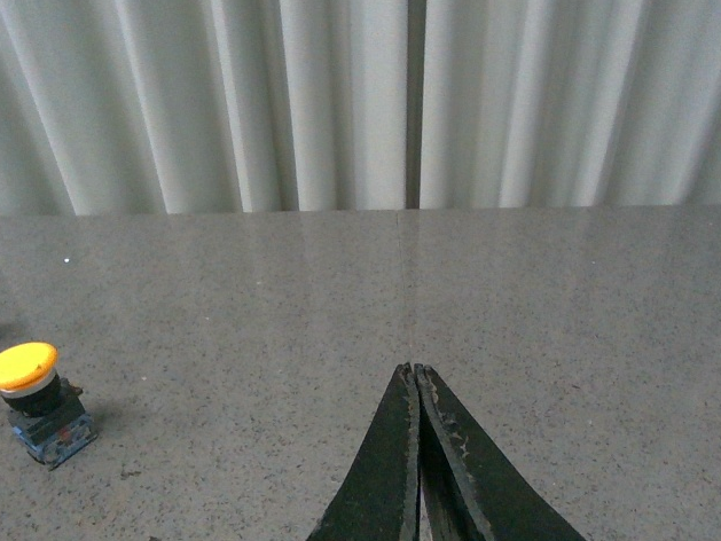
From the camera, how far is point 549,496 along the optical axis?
0.900 feet

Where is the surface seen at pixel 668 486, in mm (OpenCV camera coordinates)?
(191, 134, 279)

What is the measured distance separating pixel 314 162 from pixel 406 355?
367mm

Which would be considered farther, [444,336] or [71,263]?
[71,263]

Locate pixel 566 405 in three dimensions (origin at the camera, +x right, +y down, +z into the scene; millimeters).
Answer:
(154, 101, 337)

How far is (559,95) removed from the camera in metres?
0.61

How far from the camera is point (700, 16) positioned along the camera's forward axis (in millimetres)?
556

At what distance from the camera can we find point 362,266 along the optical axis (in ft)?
1.73

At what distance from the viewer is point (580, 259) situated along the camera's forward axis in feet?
1.74

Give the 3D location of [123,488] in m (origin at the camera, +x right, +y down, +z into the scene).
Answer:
(-0.149, 0.138, 0.283)

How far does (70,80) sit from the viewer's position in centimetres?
61.3

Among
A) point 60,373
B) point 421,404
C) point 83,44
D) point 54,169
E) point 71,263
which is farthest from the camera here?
point 54,169

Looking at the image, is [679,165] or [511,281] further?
[679,165]

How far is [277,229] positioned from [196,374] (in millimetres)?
281

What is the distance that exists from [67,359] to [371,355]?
26.4cm

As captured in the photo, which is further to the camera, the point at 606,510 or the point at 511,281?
the point at 511,281

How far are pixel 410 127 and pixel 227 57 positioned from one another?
25.8cm

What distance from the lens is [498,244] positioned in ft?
1.86

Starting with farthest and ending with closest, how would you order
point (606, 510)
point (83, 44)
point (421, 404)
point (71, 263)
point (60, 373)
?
point (83, 44), point (71, 263), point (60, 373), point (606, 510), point (421, 404)

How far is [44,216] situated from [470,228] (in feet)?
2.04

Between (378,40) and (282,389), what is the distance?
44.7cm

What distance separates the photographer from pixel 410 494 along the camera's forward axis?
6.2 cm

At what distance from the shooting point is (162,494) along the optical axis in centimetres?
28.0
